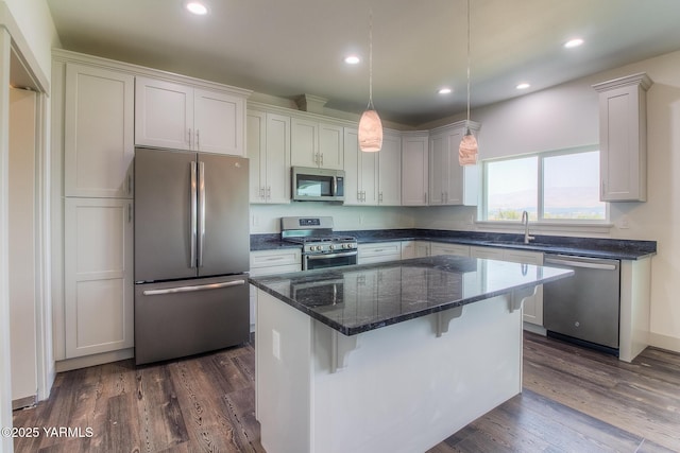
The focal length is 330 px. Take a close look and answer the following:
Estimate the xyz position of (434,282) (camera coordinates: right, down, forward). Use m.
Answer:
(0.50, 0.30, 1.74)

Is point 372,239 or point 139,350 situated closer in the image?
point 139,350

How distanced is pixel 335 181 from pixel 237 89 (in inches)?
64.6

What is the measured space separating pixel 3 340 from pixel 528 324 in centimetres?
424

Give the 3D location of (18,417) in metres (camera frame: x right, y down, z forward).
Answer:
(-2.03, 1.21, 2.06)

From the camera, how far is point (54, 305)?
257 cm

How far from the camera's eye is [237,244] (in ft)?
10.2

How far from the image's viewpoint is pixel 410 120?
209 inches

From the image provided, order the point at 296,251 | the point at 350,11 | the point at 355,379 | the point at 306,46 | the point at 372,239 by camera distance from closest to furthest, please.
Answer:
the point at 355,379 → the point at 350,11 → the point at 306,46 → the point at 296,251 → the point at 372,239

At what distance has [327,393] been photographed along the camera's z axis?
142 centimetres

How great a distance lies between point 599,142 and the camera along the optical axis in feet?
10.7

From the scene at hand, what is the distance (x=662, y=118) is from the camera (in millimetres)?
3072

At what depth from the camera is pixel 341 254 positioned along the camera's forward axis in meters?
3.98

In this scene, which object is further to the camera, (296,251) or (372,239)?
(372,239)

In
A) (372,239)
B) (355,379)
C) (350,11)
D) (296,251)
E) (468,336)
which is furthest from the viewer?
(372,239)

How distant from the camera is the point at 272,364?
1.70 m

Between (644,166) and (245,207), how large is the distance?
12.6ft

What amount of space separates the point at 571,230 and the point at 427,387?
9.74 ft

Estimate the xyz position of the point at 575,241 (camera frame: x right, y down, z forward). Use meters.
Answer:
(2.63, 0.17, 3.64)

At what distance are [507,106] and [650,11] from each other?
1.88 m

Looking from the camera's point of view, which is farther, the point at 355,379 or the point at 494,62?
the point at 494,62

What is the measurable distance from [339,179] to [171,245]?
229cm

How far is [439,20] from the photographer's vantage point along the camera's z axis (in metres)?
2.52
